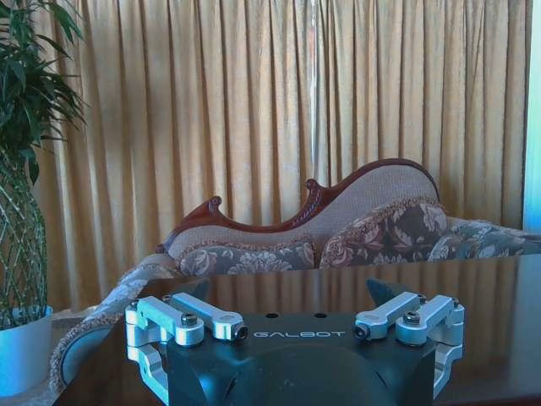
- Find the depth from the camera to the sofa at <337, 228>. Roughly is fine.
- 74 inches.
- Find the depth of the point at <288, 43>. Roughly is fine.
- 93 inches.
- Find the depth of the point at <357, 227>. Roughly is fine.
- 69 inches.
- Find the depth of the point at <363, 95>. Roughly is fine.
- 99 inches.
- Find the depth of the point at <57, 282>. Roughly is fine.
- 91 inches.
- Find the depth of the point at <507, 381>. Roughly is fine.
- 14 inches.
